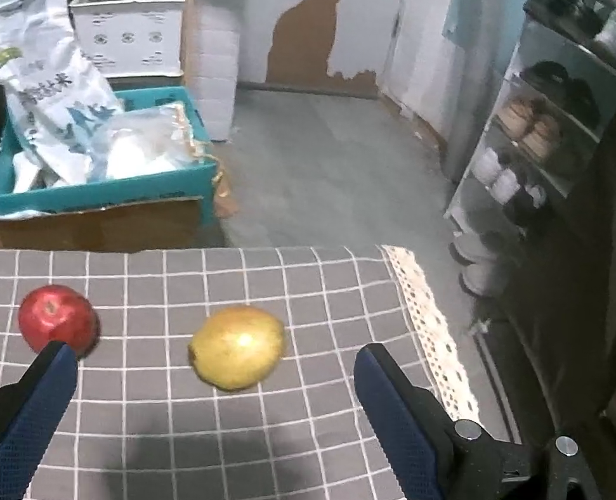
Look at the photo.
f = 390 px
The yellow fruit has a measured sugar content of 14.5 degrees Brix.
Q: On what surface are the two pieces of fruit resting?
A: A grey checked cloth with white lines
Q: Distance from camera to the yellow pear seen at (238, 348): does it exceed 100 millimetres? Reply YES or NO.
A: YES
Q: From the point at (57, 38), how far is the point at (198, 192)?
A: approximately 363 millimetres
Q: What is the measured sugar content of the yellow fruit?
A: The measured sugar content of the yellow fruit is 14.5 degrees Brix.
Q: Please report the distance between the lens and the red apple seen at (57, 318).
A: approximately 268 millimetres
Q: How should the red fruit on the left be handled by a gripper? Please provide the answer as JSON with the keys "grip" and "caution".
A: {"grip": "gentle but secure, around the sides", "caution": "avoid squeezing hard or dropping it, as it may bruise"}
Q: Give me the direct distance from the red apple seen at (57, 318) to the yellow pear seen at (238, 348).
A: approximately 152 millimetres
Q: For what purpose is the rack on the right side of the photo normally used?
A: It is normally used for storing and organising footwear.
